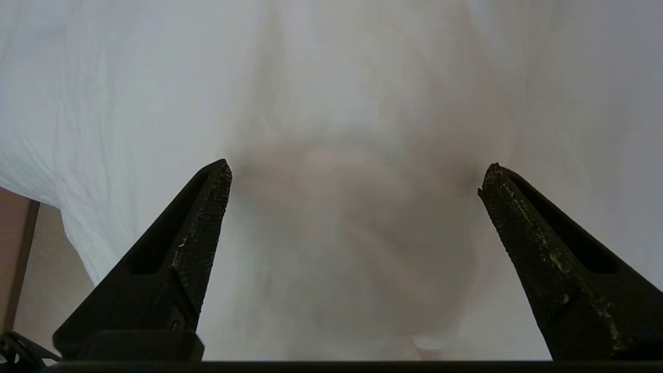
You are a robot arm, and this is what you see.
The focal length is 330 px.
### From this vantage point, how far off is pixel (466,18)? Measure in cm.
About 14.6 centimetres.

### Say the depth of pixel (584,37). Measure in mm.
About 129 millimetres.

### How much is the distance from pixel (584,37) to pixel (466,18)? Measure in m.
About 0.044 metres.

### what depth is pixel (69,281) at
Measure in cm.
About 159.8 centimetres.

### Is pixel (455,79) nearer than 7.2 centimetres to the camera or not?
Nope.

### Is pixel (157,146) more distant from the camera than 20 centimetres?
Yep.

